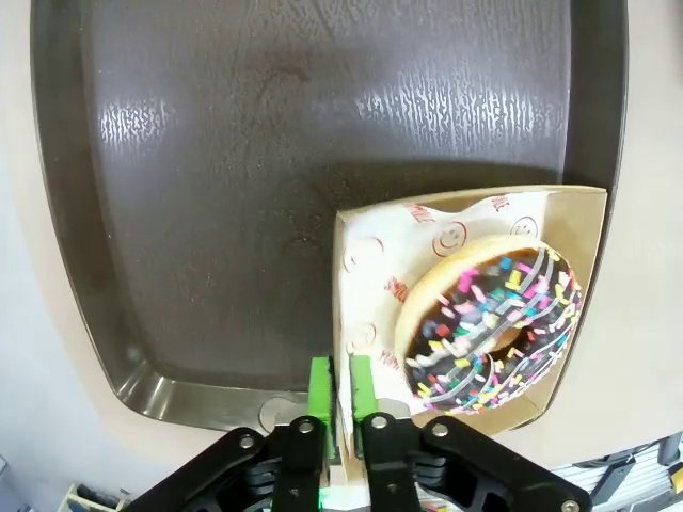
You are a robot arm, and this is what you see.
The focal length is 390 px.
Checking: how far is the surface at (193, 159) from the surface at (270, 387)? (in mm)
148 mm
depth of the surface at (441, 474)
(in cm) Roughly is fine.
9 cm
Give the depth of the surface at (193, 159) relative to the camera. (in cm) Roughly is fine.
18 cm
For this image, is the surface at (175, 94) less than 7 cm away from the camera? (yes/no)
no
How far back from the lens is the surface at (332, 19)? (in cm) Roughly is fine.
15 cm
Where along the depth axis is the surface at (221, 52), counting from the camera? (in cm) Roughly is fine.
15 cm
